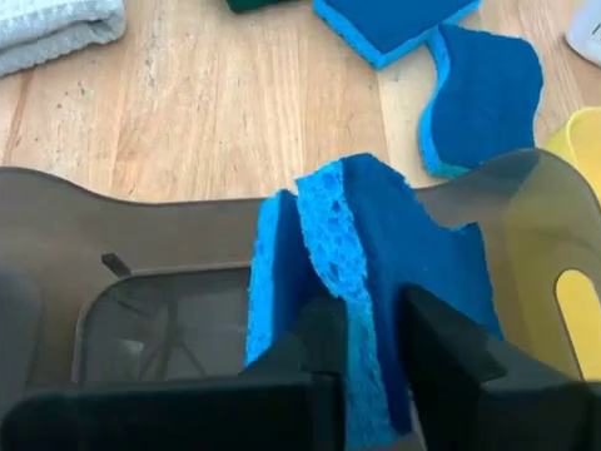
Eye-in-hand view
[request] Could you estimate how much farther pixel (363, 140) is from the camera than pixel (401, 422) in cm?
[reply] 14.6 centimeters more distance.
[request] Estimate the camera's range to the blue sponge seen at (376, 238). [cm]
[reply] It's roughly 9.2 centimeters from the lens.
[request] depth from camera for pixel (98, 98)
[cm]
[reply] It's roughly 22.4 centimeters from the lens.
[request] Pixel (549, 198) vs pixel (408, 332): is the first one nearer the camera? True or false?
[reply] False
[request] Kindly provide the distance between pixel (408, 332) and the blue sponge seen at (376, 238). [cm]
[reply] The distance is about 2.3 centimeters.
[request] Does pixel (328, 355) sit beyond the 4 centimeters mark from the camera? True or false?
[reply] True
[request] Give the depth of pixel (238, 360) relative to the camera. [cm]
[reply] Approximately 17.7 centimeters.
